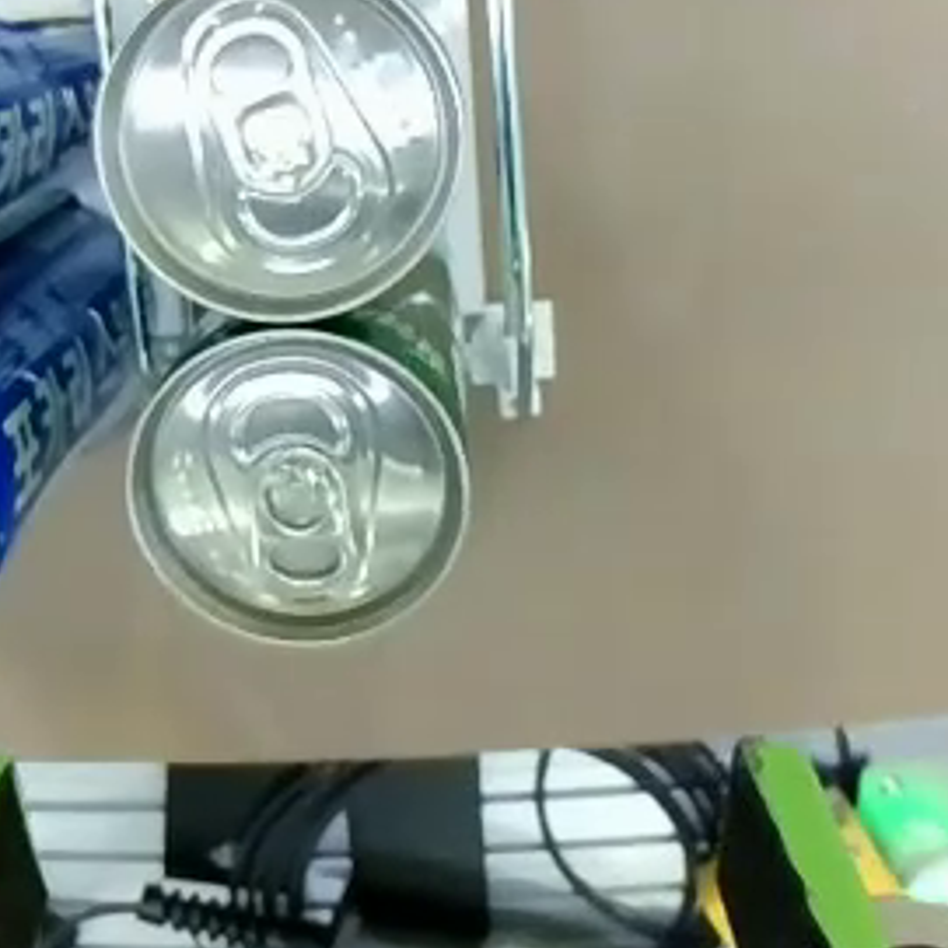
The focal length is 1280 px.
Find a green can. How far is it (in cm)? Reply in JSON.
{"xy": [302, 449], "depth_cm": 18.7}
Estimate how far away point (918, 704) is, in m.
0.365
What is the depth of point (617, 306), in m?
0.327
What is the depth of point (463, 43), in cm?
30.2
